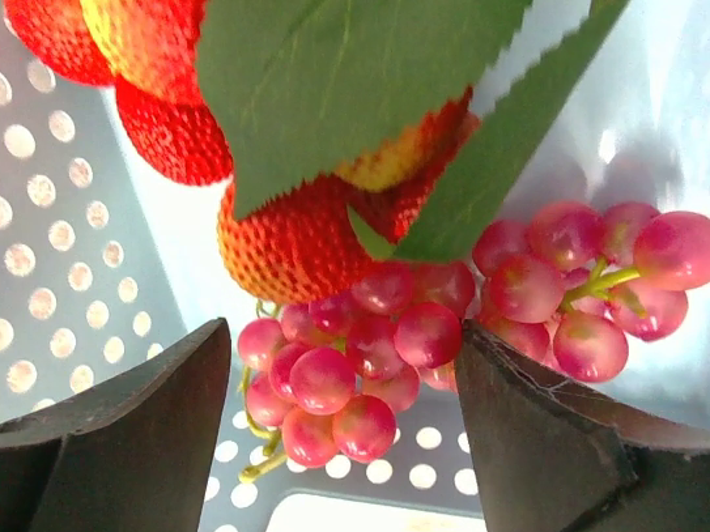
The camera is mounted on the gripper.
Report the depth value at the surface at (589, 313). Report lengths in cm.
14.0 centimetres.

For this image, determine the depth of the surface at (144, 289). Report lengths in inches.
7.4 inches.

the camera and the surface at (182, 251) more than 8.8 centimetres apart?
Yep.

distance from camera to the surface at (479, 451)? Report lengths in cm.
12.2 centimetres.

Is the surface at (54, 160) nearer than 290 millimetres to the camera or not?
Yep.

